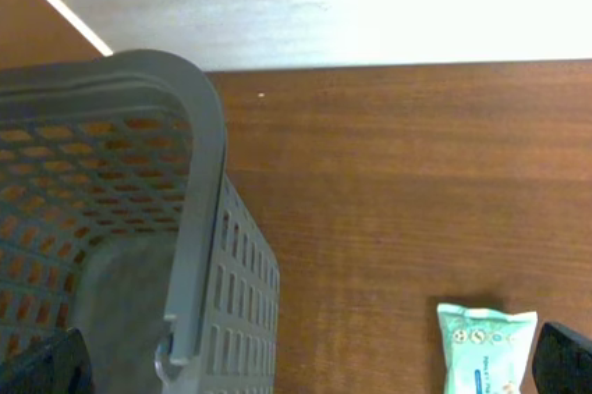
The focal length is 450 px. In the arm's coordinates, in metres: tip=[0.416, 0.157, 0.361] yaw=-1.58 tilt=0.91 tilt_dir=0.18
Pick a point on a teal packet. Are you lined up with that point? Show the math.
Teal packet: at (486, 372)
Going straight down, the gripper lands at: (405, 388)
Gap right in the picture ~ 0.071 m
Gap up in the picture ~ 0.012 m
Picture right, in the arm's axes = (cos(yaw), sin(yaw)) = (cos(-1.58), sin(-1.58)) = (-0.009, -1.000)
Picture up, in the arm's axes = (-sin(yaw), cos(yaw)) = (1.000, -0.009)
Move = gap right * picture right + gap up * picture up = 0.071 * (-0.009, -1.000) + 0.012 * (1.000, -0.009) = (0.011, -0.071) m
Target = tip + move = (0.416, 0.157) + (0.011, -0.071) = (0.427, 0.086) m
Length of the move = sqrt(0.011**2 + (-0.071)**2) = 0.072 m
Lined up (within 0.02 m)? 0.072 >= 0.02, so no
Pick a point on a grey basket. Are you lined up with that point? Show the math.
Grey basket: at (198, 191)
Going straight down, the gripper lands at: (405, 388)
Gap right in the picture ~ -0.078 m
Gap up in the picture ~ 0.081 m
Picture right, in the arm's axes = (cos(yaw), sin(yaw)) = (cos(-1.58), sin(-1.58)) = (-0.009, -1.000)
Picture up, in the arm's axes = (-sin(yaw), cos(yaw)) = (1.000, -0.009)
Move = gap right * picture right + gap up * picture up = -0.078 * (-0.009, -1.000) + 0.081 * (1.000, -0.009) = (0.082, 0.077) m
Target = tip + move = (0.416, 0.157) + (0.082, 0.077) = (0.498, 0.234) m
Length of the move = sqrt(0.082**2 + 0.077**2) = 0.112 m
Lined up (within 0.02 m)? 0.112 >= 0.02, so no
